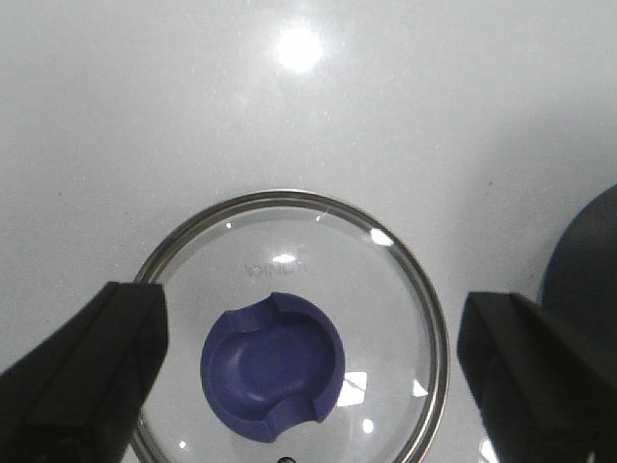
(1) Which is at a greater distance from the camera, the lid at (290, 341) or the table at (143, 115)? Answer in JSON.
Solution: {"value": "table"}
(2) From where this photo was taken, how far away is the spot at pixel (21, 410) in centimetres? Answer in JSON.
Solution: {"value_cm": 7.1}
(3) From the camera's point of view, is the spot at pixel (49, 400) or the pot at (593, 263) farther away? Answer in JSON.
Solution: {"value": "pot at (593, 263)"}
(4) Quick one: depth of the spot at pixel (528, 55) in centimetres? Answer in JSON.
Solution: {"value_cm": 27.3}
